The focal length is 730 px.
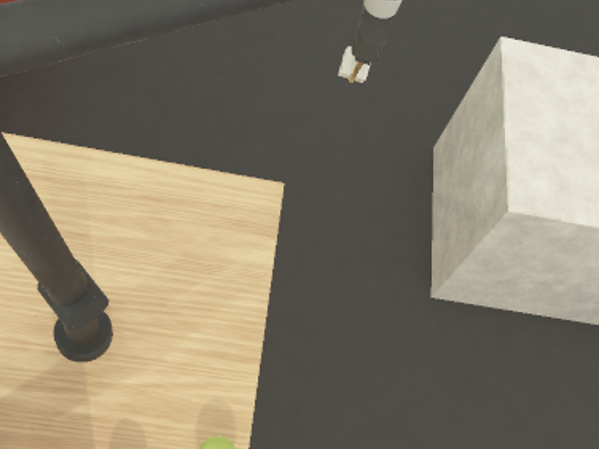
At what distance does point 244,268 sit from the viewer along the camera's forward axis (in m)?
1.38

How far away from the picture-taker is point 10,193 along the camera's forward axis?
731 millimetres

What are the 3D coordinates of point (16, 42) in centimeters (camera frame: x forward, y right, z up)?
(57.9, -22.3, 14.4)

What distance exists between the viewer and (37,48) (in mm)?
593

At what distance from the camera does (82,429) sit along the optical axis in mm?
1208

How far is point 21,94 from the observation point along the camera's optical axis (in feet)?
7.18

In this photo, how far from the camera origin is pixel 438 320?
208.4 cm

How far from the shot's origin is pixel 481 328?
2.10 m

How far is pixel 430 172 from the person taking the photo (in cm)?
231.3

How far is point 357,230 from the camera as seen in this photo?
217.4 cm
